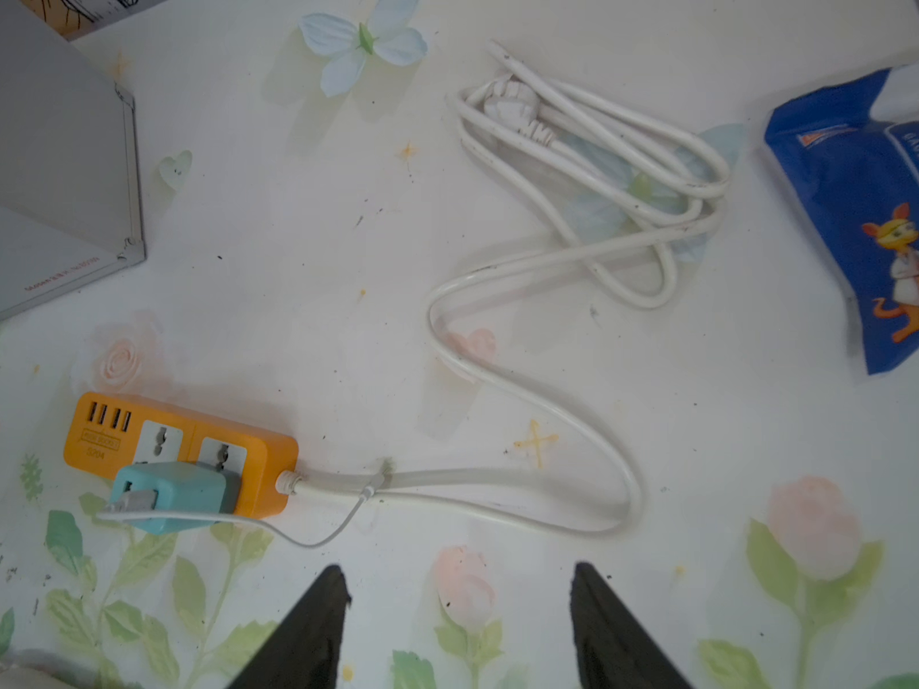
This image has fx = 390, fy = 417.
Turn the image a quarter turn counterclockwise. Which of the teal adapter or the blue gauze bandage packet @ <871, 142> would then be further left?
the blue gauze bandage packet

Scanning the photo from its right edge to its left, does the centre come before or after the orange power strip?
before

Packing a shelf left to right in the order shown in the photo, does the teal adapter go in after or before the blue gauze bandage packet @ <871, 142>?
before

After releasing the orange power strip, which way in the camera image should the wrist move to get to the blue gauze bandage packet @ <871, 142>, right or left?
right

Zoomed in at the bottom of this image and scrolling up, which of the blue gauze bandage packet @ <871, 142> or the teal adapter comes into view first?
the teal adapter

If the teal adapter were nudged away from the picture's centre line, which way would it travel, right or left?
left

